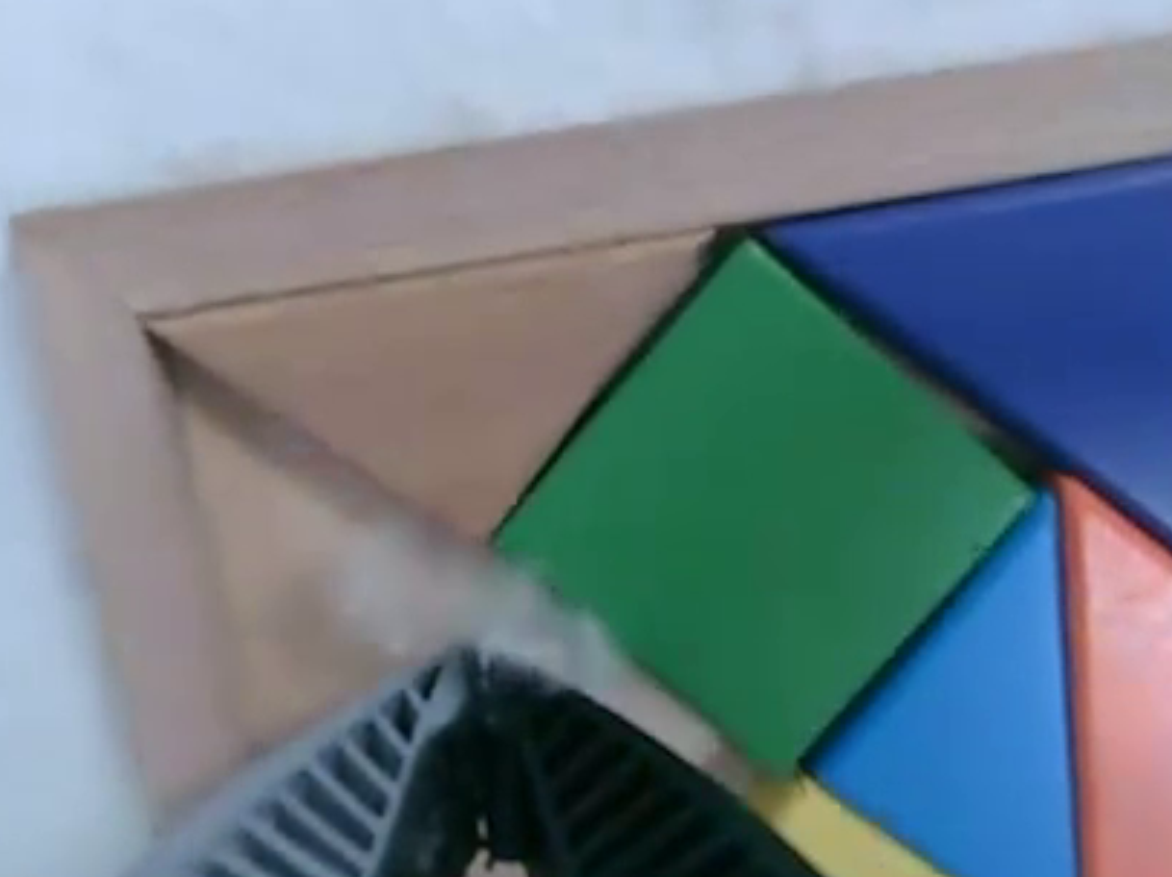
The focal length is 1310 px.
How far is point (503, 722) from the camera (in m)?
0.111
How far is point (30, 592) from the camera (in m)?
0.114
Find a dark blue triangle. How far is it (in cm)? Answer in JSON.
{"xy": [1112, 313], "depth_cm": 10.4}
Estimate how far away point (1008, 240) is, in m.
0.103
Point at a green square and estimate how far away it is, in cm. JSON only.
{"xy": [766, 506], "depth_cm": 10.7}
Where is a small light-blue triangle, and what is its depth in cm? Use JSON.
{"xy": [968, 737], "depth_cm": 11.4}
